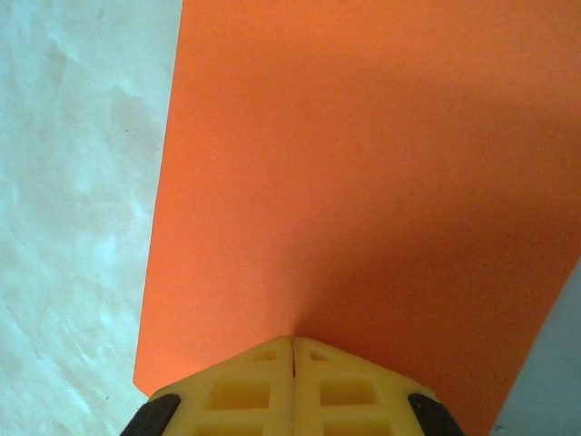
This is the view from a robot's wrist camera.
Vertical direction from the tool axis to the orange sheet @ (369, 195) in wrist view = up
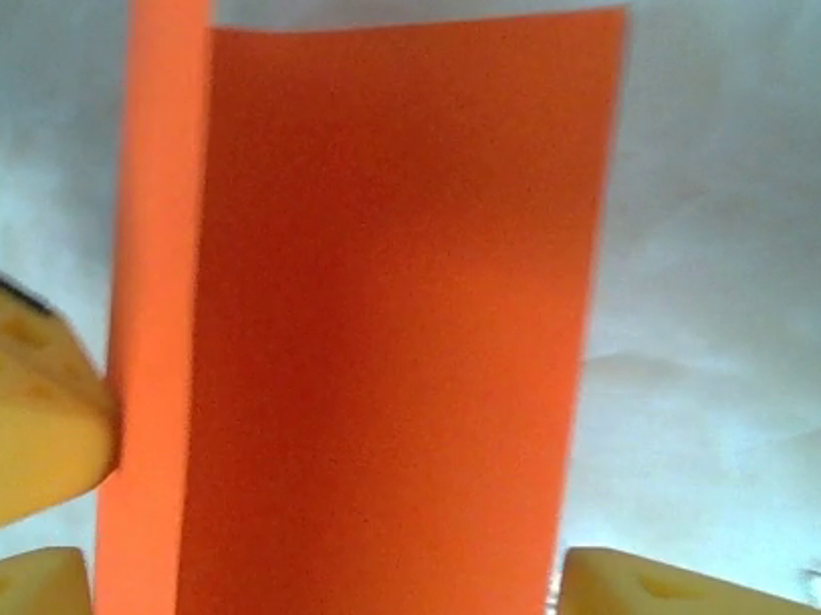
Vertical direction from the tool axis to the orange sheet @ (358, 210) in wrist view = up
